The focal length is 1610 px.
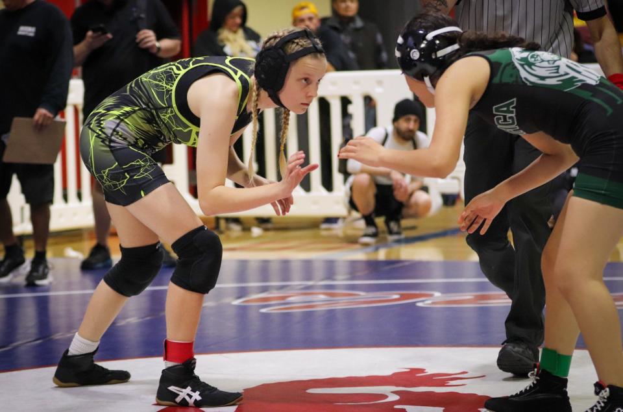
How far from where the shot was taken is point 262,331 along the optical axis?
24.9 ft

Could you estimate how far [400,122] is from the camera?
1327 cm

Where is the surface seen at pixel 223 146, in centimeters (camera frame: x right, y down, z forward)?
(-29, -20, 534)

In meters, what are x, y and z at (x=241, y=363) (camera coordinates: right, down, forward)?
(-0.28, 0.64, 6.51)

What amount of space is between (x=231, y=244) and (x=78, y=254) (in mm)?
1424

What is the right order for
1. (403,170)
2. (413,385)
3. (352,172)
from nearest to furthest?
(403,170)
(413,385)
(352,172)

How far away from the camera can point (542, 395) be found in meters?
5.17

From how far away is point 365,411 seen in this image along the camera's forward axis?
5264mm

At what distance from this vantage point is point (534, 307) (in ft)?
20.8

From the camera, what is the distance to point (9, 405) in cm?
551

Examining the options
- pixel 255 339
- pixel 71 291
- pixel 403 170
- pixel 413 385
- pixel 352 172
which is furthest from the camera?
pixel 352 172

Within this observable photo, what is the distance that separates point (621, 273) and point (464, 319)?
2543mm

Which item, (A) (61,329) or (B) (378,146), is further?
(A) (61,329)

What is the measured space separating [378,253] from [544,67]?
7.66 metres

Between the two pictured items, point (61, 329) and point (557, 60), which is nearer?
point (557, 60)

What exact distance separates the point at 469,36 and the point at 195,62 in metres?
1.18

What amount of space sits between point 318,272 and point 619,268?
1990 mm

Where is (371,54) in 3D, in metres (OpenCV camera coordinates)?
(0.61, -1.53, 16.33)

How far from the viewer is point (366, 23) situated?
1638 cm

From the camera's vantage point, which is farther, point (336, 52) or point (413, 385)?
point (336, 52)

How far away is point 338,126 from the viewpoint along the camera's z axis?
1521 centimetres

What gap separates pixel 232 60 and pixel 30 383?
1.45m

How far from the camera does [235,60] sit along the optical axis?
19.2 feet
